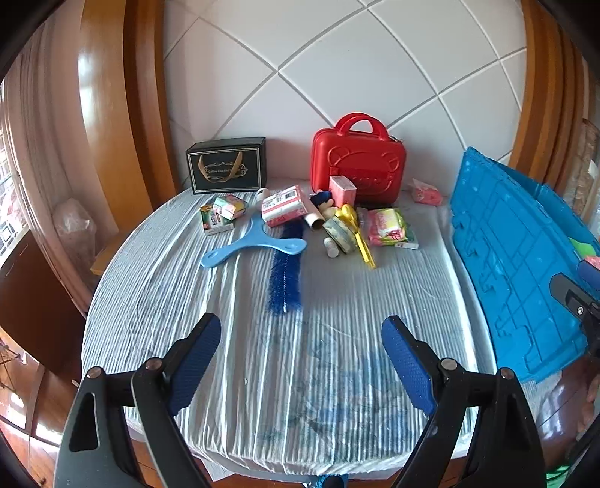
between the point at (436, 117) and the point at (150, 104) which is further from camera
point at (436, 117)

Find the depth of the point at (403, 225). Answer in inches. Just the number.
22.0

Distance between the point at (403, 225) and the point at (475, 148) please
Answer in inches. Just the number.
24.1

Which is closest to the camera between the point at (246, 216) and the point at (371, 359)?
point at (371, 359)

